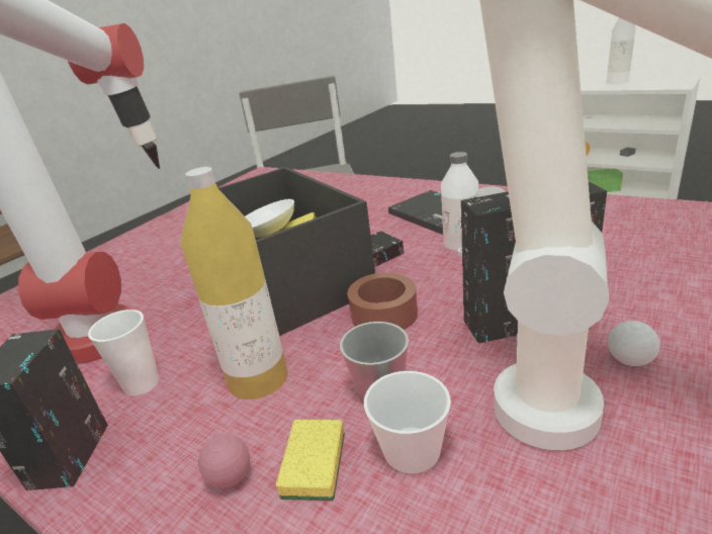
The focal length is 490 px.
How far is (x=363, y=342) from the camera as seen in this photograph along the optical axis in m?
0.658

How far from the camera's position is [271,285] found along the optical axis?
2.467 feet

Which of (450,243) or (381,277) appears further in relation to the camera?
(450,243)

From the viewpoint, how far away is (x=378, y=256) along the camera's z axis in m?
0.948

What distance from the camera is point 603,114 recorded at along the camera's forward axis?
2.067 meters

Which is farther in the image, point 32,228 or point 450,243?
point 450,243

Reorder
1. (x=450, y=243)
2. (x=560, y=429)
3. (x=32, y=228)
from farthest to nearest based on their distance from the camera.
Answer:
(x=450, y=243) > (x=32, y=228) > (x=560, y=429)

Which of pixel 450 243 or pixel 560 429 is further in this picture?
pixel 450 243

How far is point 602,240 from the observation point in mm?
501

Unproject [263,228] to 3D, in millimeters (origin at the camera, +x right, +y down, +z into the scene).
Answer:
(-160, -67, 849)

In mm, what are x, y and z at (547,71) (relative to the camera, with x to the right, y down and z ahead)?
(148, -152, 389)

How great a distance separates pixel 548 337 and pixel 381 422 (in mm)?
207

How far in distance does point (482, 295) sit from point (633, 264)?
1.125 feet

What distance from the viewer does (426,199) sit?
3.845 ft

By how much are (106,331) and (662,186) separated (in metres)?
2.129

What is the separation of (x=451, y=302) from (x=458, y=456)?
30.6 cm

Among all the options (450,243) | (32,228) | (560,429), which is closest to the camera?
(560,429)

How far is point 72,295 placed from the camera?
0.746 metres

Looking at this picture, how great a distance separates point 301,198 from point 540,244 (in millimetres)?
615

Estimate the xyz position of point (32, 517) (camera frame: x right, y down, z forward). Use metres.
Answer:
(-0.365, 0.283, 0.547)

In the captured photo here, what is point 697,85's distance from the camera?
1.798m

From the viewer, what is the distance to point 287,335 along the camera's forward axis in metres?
0.793

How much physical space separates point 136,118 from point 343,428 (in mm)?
823
